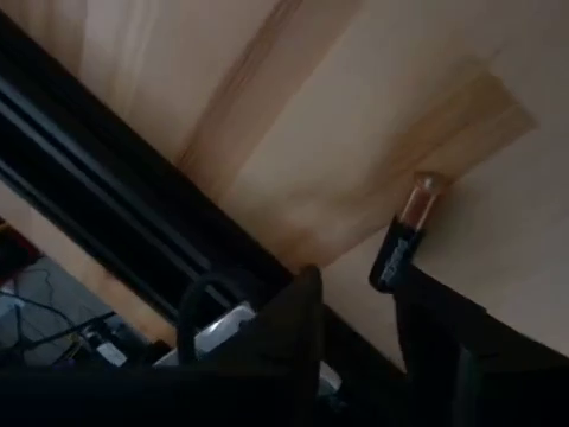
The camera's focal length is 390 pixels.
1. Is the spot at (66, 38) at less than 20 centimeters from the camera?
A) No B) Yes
B)
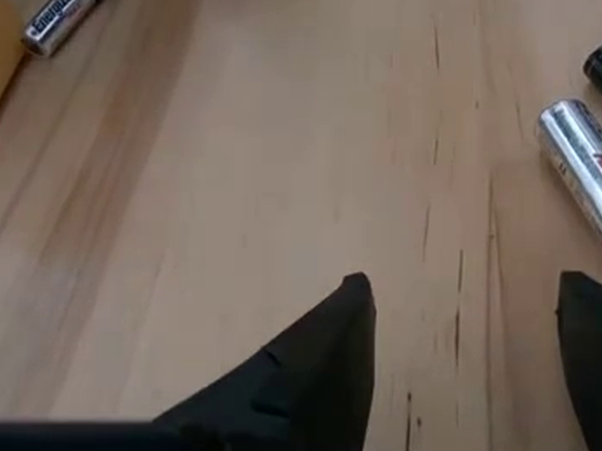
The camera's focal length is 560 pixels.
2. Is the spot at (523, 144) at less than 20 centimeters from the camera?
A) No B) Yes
B)
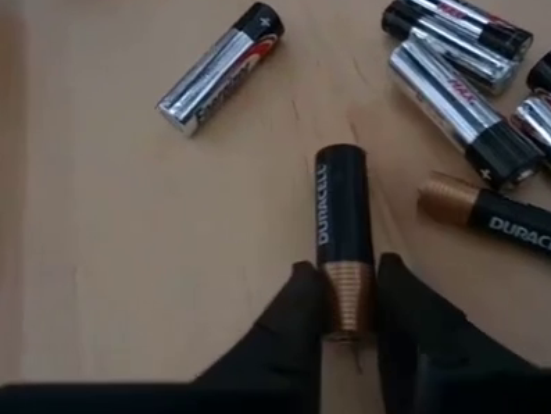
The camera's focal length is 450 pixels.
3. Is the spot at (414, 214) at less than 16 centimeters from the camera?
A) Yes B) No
A)
